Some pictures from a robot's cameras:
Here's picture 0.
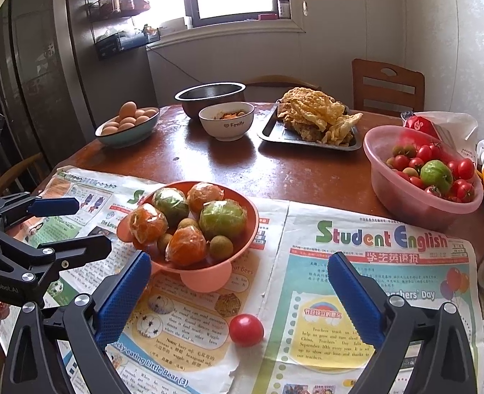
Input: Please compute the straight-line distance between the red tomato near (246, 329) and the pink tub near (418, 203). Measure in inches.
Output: 8.8
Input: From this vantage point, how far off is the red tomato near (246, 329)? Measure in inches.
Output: 5.9
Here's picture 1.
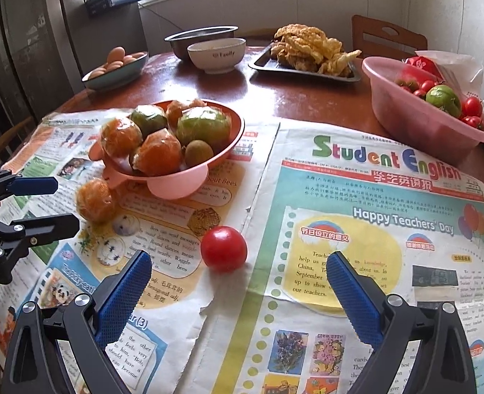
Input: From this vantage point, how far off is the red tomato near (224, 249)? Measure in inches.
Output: 4.8
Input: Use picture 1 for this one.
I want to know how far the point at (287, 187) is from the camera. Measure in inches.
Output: 7.0
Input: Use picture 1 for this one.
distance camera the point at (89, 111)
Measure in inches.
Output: 13.6
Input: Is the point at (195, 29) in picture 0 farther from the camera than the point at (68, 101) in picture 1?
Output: Yes.
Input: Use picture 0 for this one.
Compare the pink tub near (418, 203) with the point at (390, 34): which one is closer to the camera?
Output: pink tub near (418, 203)
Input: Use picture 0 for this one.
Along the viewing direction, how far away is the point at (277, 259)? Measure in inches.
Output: 8.7
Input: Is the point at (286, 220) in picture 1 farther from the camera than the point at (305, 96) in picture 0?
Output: No.
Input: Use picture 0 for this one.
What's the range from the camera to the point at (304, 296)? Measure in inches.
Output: 7.4
